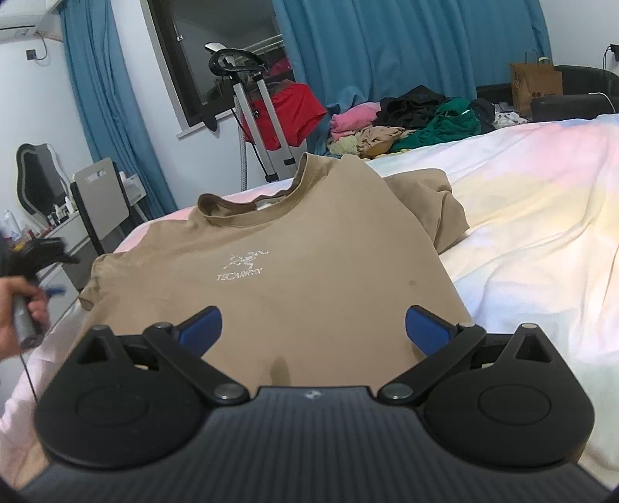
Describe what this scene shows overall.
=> A tan shirt with a small white logo is spread out on a bed in front of a black gripper with blue pads. Behind it are a pile of clothes, a piece of exercise equipment and blue curtains by a window. At the left edge, a hand holds a dark device with a cable.
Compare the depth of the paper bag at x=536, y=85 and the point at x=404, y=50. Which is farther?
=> the point at x=404, y=50
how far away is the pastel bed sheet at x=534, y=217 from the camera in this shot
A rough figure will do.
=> 25 centimeters
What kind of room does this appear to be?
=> a bedroom
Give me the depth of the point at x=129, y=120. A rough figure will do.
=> 147 centimeters
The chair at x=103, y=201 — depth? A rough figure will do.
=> 113 centimeters
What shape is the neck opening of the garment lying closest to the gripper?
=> It is a rounded crew-style neckline.
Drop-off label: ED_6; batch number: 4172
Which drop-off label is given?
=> ED_6
